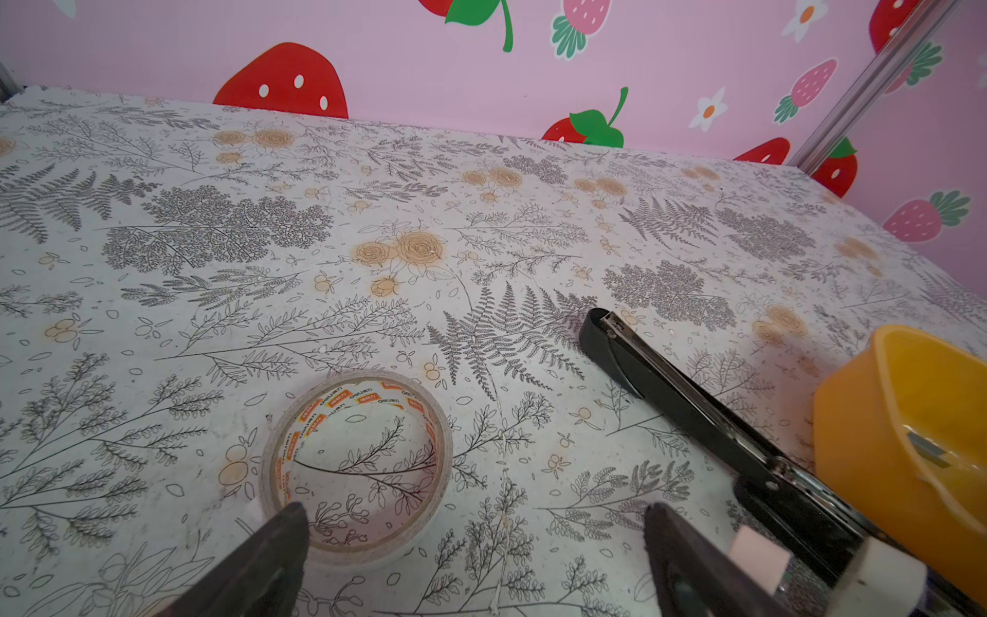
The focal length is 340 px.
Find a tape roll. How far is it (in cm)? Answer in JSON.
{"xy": [358, 451], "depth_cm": 19.5}
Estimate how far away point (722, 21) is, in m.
0.487
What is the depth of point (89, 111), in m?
0.346
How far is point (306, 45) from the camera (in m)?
0.410
